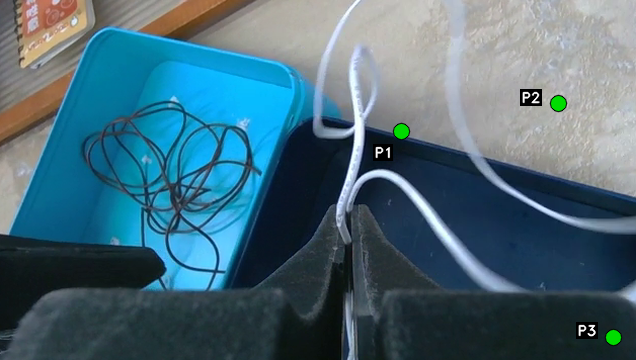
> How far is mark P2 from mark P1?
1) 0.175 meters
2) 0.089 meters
2
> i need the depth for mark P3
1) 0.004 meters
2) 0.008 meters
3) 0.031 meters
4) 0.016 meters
3
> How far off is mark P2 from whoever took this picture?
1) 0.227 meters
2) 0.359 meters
1
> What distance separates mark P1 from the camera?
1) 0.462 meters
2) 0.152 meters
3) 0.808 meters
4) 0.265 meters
4
